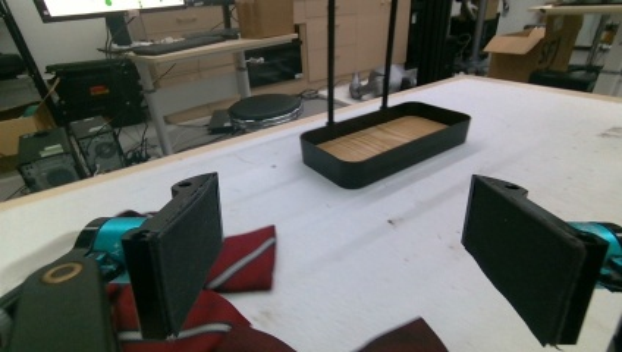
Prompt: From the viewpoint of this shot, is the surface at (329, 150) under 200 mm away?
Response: no

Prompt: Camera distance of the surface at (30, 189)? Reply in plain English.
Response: The depth of the surface at (30, 189) is 1161 mm.

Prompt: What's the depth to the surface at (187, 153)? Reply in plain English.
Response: From the look of it, the surface at (187, 153) is 456 mm from the camera.

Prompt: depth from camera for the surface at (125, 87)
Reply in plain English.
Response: The distance from the camera to the surface at (125, 87) comes out to 2354 mm.

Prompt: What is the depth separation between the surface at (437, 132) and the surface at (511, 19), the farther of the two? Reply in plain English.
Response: Relative to the surface at (437, 132), the surface at (511, 19) is further back by 2937 mm.

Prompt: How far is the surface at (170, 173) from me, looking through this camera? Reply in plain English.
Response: The surface at (170, 173) sits 361 mm from the camera.

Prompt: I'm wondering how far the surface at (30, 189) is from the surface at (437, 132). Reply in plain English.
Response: The direct distance between the surface at (437, 132) and the surface at (30, 189) works out to 1430 mm.

